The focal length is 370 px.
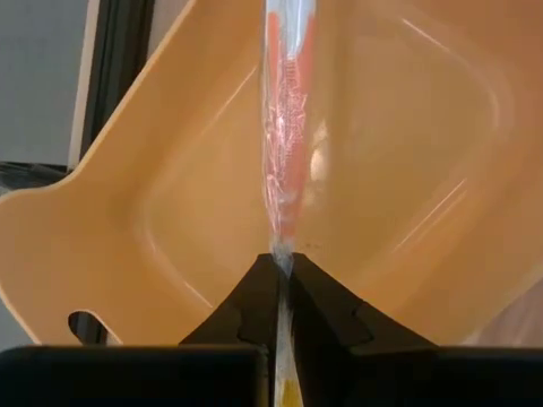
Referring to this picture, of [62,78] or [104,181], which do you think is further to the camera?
[62,78]

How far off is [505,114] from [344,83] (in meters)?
0.067

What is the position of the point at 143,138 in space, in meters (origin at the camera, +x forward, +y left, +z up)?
(0.170, 0.061, 0.031)

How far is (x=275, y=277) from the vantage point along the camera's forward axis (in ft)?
0.288

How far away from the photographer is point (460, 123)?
160mm

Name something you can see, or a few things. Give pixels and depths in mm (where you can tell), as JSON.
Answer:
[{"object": "wrapped orange toothbrush", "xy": [284, 124]}, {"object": "yellow tray", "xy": [170, 205], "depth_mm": 189}]

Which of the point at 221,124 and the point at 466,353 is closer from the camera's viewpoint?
the point at 466,353

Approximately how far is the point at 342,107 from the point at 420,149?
3.9 cm

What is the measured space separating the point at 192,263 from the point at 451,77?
148 mm

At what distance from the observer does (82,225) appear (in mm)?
163

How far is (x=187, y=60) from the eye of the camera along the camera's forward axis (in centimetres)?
16.0

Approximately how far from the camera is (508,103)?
0.155 meters

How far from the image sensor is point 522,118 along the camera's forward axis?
154 mm

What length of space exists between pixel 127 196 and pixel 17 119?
1.527 metres

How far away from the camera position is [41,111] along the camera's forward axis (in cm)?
132.7

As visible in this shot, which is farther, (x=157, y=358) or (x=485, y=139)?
(x=485, y=139)

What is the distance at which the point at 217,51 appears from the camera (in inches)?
6.62

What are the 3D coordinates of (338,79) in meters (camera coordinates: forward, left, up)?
(0.169, -0.030, 0.056)
